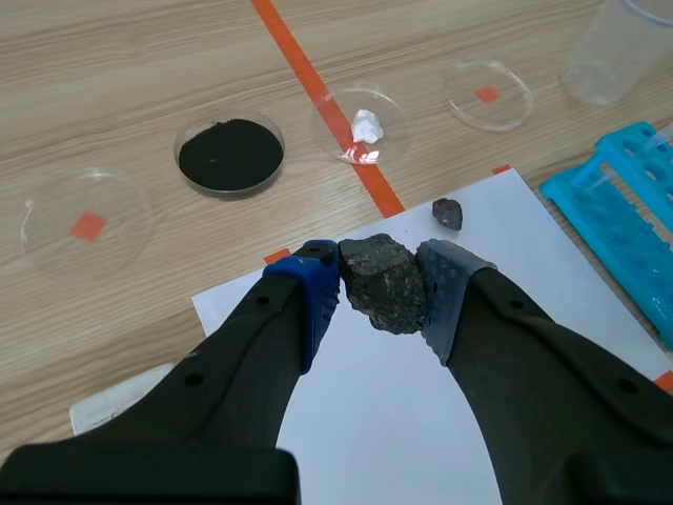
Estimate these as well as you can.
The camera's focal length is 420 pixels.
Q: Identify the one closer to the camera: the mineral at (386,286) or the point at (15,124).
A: the mineral at (386,286)
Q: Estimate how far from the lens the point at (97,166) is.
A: around 0.318 m
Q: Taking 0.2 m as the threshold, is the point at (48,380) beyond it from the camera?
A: yep
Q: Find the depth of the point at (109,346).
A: around 0.261 m
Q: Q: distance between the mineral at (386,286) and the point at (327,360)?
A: around 0.159 m
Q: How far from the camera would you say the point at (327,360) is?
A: around 0.274 m
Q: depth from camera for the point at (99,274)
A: around 0.281 m
